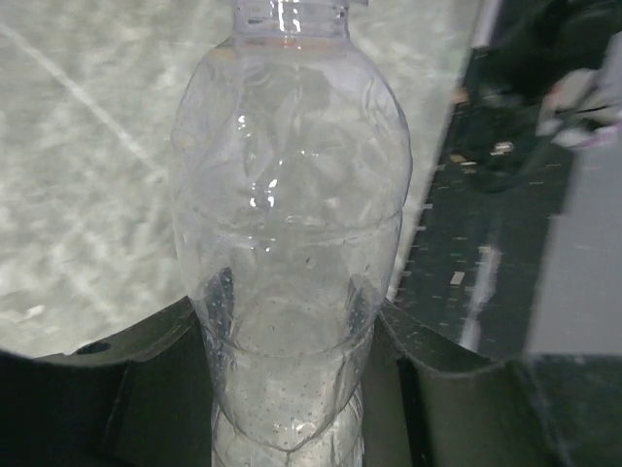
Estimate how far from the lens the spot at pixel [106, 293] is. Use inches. 11.3
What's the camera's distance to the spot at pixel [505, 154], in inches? 13.3
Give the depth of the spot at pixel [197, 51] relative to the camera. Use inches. 13.2
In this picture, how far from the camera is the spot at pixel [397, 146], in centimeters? 33.8
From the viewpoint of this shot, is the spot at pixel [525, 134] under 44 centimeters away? yes
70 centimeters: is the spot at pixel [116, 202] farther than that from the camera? no
